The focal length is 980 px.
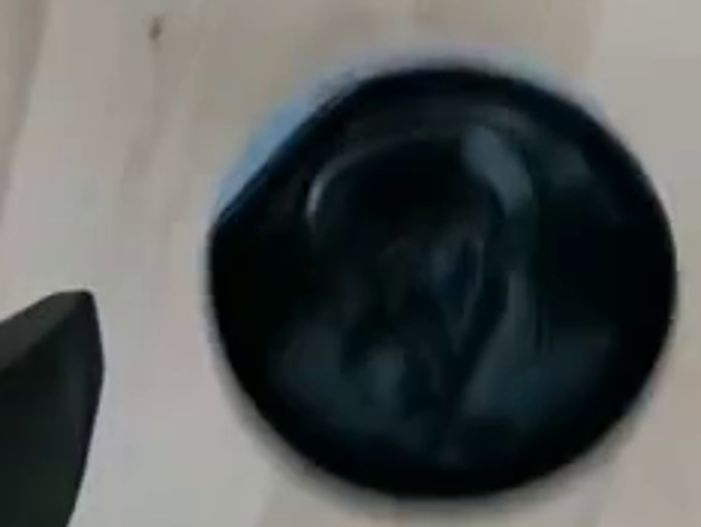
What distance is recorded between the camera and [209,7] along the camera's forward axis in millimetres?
253

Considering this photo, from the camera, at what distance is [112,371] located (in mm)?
279

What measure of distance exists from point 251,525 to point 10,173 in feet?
0.396

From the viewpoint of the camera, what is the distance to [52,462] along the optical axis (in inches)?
3.76

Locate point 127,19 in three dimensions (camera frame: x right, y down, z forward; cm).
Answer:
(-5.8, -6.4, 25.4)

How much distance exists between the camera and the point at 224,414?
281 millimetres

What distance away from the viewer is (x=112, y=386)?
28.0cm

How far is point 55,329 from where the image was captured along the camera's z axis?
0.311 feet

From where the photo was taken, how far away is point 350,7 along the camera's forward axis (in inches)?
9.94

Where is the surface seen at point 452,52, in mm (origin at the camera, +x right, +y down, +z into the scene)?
(27, -56, 255)

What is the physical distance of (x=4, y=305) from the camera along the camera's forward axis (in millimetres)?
274

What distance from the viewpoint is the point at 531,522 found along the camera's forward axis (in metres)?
0.288

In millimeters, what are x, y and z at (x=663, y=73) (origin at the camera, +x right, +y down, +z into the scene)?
(83, -50, 256)

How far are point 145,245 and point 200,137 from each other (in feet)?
0.110

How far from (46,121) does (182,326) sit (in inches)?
2.62

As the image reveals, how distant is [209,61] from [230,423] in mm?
101

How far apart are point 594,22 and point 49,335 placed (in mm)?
197

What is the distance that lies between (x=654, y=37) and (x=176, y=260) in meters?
0.142
